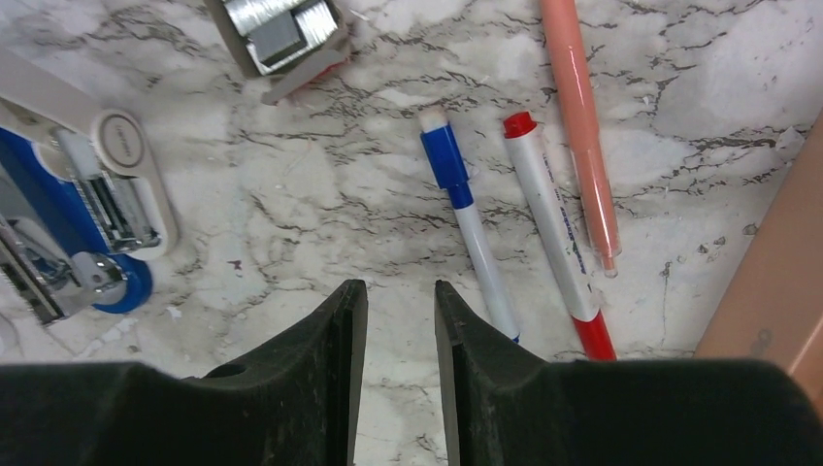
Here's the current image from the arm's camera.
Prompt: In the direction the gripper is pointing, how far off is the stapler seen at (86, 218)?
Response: 4 centimetres

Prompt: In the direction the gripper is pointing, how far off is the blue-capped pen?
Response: 5 centimetres

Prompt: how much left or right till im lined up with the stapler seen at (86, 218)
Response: left 14 centimetres

